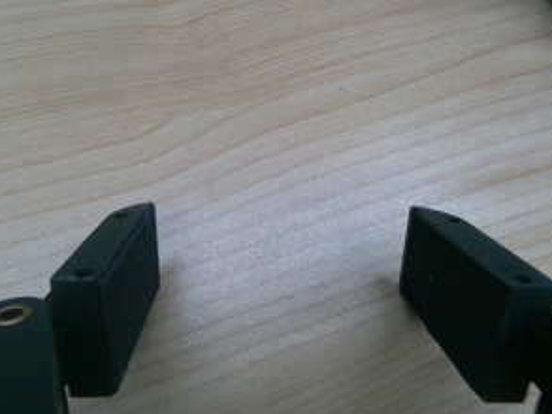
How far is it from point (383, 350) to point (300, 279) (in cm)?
2.8

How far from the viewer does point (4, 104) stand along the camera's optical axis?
13.5 centimetres

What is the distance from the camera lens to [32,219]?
115mm

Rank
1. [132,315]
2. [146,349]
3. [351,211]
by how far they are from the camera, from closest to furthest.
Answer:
[132,315]
[146,349]
[351,211]

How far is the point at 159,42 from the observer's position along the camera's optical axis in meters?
0.154

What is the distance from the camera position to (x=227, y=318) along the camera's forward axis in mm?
107

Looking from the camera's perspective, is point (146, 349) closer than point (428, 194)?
Yes

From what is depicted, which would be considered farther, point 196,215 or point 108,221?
point 196,215

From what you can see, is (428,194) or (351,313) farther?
(428,194)

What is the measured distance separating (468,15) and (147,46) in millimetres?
130

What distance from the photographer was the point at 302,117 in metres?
0.142

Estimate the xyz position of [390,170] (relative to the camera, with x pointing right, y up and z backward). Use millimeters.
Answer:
(36, 12, -134)

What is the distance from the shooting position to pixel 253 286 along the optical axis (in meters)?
0.112

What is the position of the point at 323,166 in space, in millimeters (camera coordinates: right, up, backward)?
(15, 13, -133)

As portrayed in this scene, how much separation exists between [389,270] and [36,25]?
0.521 ft

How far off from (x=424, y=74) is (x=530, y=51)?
45 millimetres

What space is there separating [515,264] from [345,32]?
4.78 inches

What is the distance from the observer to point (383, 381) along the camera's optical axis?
0.103 metres

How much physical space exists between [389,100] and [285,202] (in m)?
0.057

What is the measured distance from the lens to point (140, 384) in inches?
3.82

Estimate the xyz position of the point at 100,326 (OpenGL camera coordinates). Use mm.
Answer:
(-28, -19, -63)

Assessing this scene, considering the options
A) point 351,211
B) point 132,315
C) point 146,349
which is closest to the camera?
point 132,315

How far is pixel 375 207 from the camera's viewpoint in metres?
0.127
